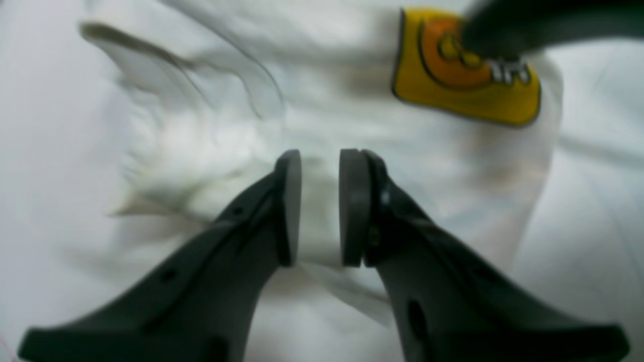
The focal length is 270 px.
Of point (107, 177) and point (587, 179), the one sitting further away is point (107, 177).
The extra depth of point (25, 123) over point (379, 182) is 0.160 metres.
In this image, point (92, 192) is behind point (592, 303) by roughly 0.067 metres.
